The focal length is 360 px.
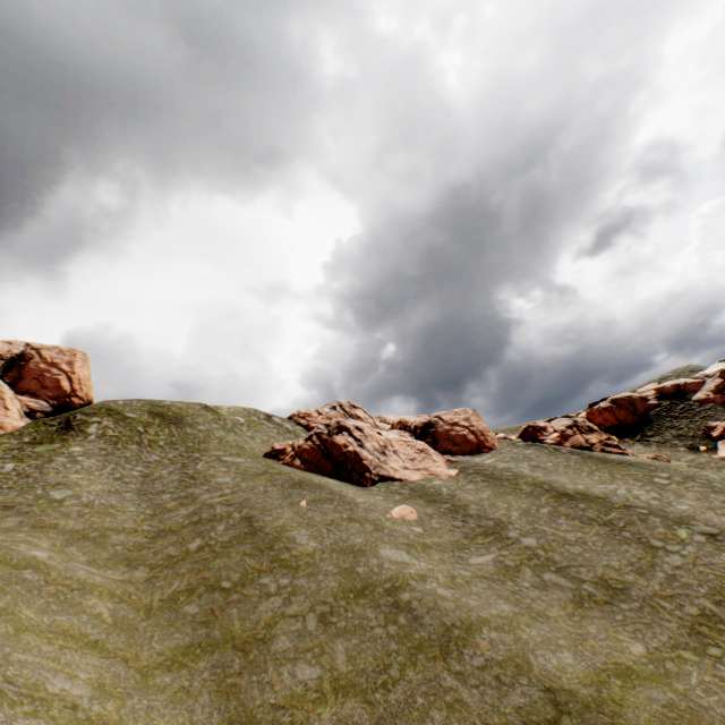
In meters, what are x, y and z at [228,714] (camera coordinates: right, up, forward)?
(-3.96, -10.39, 10.70)

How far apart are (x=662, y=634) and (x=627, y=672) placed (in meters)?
3.36

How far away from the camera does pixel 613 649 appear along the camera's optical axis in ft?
44.9

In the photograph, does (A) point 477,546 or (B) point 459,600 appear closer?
(B) point 459,600

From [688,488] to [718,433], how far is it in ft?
68.4

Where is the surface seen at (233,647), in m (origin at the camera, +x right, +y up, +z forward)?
(-4.62, -10.25, 13.04)

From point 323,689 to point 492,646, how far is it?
617 centimetres

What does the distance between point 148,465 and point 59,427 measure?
38.3 ft

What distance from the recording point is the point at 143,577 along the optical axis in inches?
668

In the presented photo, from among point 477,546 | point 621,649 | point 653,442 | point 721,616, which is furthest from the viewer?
point 653,442

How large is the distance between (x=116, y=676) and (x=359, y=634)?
7.91 meters

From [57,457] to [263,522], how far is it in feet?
69.5

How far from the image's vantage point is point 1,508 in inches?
830

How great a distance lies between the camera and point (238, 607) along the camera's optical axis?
1498 centimetres

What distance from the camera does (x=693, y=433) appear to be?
43.2 metres

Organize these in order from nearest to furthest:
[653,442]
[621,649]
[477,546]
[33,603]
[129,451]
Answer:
[33,603]
[621,649]
[477,546]
[129,451]
[653,442]

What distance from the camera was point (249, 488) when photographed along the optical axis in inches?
1072

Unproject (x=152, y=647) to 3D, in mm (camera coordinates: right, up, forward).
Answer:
(-7450, -10101, 12852)

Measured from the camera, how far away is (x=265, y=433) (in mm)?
49750

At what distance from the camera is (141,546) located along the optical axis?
63.9 ft

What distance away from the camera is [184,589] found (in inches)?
635

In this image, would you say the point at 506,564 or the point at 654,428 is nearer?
the point at 506,564

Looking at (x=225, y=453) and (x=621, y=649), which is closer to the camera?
(x=621, y=649)
